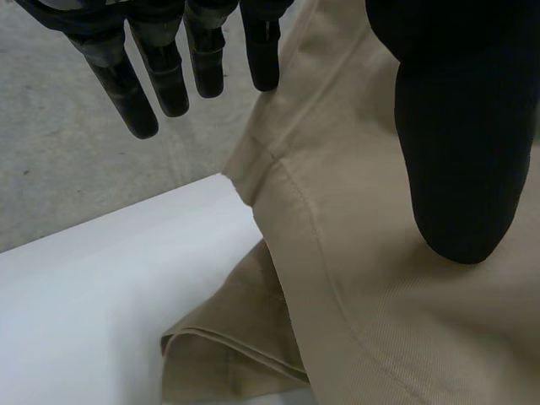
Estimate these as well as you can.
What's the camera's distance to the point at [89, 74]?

49.9 centimeters

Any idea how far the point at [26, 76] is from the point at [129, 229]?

26.8 centimeters

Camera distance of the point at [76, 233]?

48.4 centimeters

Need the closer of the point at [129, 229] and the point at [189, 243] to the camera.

the point at [189, 243]

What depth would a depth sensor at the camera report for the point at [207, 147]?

61.5 centimeters

